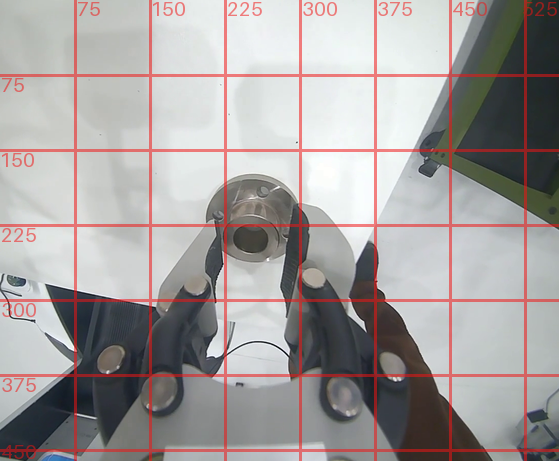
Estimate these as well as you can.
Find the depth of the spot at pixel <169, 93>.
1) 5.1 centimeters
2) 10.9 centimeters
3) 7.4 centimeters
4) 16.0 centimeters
2

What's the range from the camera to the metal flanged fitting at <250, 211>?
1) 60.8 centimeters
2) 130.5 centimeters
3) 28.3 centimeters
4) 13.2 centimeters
4

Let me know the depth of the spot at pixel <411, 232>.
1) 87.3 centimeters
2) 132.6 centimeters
1

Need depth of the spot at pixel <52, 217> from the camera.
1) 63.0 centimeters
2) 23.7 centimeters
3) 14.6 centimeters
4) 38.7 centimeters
3

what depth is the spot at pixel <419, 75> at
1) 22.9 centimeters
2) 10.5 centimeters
2

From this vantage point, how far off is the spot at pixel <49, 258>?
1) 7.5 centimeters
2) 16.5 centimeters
2

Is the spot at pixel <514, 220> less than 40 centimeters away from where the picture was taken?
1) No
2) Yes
1

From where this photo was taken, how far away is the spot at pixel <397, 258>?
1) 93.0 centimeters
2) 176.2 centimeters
1

